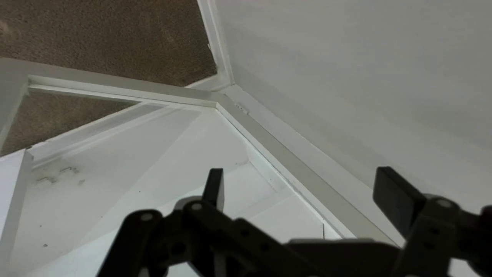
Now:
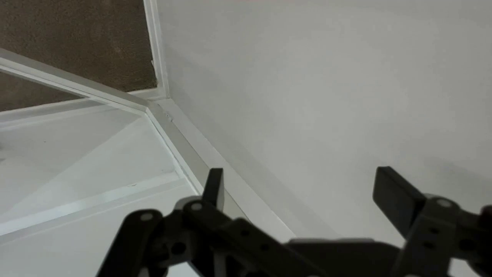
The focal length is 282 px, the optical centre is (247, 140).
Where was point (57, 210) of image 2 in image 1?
hidden
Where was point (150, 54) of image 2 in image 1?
[205, 37]
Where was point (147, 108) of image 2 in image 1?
[217, 103]
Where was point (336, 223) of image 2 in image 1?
out of view
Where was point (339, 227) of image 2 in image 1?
out of view
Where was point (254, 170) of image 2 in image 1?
hidden
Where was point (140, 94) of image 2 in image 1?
[201, 85]
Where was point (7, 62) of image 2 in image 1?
[66, 83]
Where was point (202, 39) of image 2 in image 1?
[293, 11]
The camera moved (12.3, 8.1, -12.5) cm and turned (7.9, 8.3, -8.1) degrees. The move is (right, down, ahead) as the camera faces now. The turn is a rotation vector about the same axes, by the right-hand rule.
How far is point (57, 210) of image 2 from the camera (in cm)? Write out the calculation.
Match in image 1: hidden, so can't triangulate
Depth by eye ≈ 58.2 cm
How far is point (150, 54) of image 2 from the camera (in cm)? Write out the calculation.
Match in image 1: (205, 37)
Lens distortion: small
With the camera's turn undone = (205, 37) rotated by (-7.9, -8.3, 8.1) degrees = (177, 69)
Shift in x = 177 − 150 = 27 px
Pixels from centre = 177 − 247 = -70 px
Depth = (focal length × move right − pixels from centre × move ahead) ÷ shift = (282 × 12.3 − (-70) × (-12.5)) ÷ 27 = (3468.6 − 875) ÷ 27 = 2593.6 ÷ 27 = 96.1 cm
